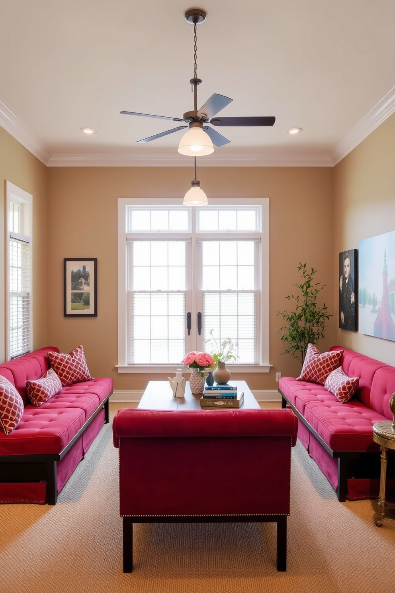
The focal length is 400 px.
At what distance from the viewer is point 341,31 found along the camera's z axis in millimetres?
2633

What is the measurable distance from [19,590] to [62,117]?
381cm

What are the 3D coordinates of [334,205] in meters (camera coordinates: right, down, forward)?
(1.76, -1.16, 5.13)

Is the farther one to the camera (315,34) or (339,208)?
(339,208)

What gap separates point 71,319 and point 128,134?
235 centimetres

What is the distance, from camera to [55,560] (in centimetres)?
219

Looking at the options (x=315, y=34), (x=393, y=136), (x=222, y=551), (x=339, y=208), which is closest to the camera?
(x=222, y=551)

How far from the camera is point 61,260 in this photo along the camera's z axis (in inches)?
202

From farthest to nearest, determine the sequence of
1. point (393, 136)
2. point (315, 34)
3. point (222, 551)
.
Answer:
point (393, 136), point (315, 34), point (222, 551)

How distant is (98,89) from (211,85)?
966mm

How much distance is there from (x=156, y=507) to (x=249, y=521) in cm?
50

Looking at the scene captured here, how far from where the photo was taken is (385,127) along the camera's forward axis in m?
3.71

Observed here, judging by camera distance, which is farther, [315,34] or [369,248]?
[369,248]

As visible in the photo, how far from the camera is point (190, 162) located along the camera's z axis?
508 centimetres

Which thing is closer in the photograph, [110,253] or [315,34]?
[315,34]

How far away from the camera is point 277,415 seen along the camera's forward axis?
6.77ft

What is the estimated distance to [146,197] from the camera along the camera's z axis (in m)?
5.12

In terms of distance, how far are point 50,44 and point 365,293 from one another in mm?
3491

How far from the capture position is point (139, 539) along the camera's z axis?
2375mm

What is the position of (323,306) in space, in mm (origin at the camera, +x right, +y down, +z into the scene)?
(1615, 125, 5156)

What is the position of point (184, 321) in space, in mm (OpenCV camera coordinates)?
(-162, 322, 5188)

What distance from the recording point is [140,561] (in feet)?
7.17

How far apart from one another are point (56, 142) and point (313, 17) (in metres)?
3.16
